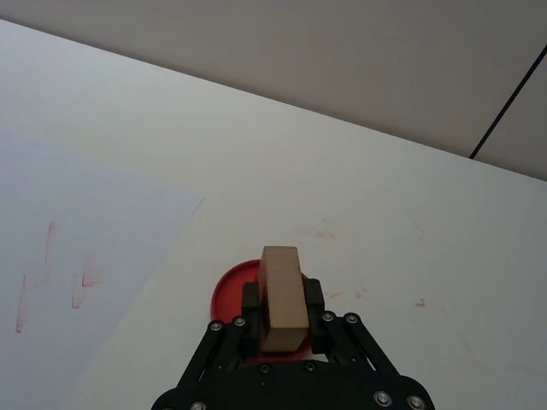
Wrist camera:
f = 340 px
Q1. Check which of point (x=288, y=96) and the stamp @ (x=282, y=295) is farther from the camera.
A1. point (x=288, y=96)

Q2. Work out how far the stamp @ (x=282, y=295) is from point (x=434, y=125).
A2. 29.9 cm

Q3. Estimate how far from the lens point (x=85, y=58) is.
A3. 39.1 cm

Q4. distance camera point (x=434, y=257)
A4. 27.0 cm

Q5. For this image, determine the depth of point (x=159, y=306).
A5. 20.2 cm

